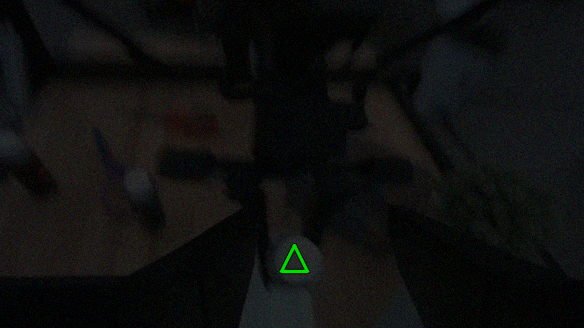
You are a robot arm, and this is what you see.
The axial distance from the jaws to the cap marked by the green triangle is 4.6cm.
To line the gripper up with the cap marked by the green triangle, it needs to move 1.0cm to the left.
